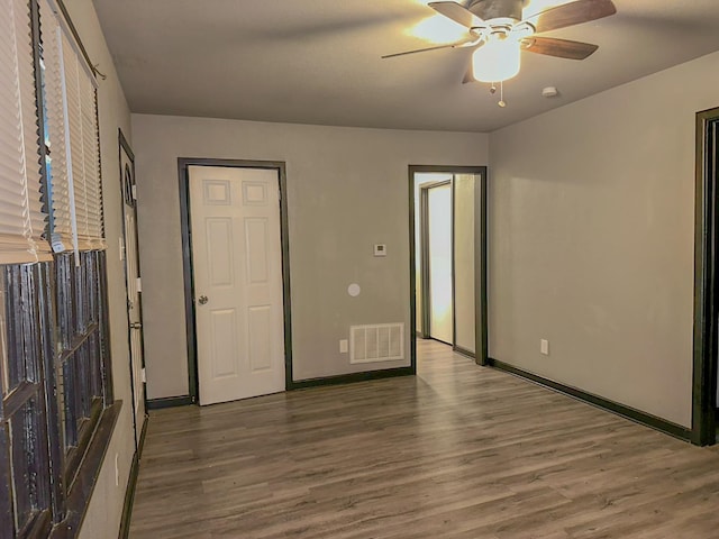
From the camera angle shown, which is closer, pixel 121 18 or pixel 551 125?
pixel 121 18

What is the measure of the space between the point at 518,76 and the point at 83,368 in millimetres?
3114

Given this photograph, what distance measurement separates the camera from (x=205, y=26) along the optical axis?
241 centimetres

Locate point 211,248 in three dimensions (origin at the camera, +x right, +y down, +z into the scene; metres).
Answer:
(-1.30, -0.18, 4.23)

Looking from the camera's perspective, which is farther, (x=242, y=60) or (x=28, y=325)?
(x=242, y=60)

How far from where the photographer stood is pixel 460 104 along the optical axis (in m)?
3.96

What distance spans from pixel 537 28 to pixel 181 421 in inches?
142

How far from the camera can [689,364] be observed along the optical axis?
3205 mm

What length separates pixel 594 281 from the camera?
3902mm

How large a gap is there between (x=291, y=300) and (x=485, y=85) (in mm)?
2462

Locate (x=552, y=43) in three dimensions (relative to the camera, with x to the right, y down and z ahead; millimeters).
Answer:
(915, -1075, 2291)

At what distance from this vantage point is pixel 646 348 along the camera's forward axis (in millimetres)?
3494

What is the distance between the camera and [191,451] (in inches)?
130

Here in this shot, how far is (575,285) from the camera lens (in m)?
4.09

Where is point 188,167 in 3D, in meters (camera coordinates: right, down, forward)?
(-1.47, -0.87, 4.13)

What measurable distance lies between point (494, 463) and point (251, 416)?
1.97 metres

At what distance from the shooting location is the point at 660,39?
8.93 feet

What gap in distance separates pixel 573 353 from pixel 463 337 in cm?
173

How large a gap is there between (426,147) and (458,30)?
241 centimetres

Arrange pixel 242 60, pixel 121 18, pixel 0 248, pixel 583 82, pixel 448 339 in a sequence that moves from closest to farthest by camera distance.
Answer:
pixel 0 248 → pixel 121 18 → pixel 242 60 → pixel 583 82 → pixel 448 339

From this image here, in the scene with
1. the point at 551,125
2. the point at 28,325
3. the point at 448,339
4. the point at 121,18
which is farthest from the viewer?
the point at 448,339

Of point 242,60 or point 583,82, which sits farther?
point 583,82

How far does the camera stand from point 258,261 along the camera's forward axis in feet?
14.5
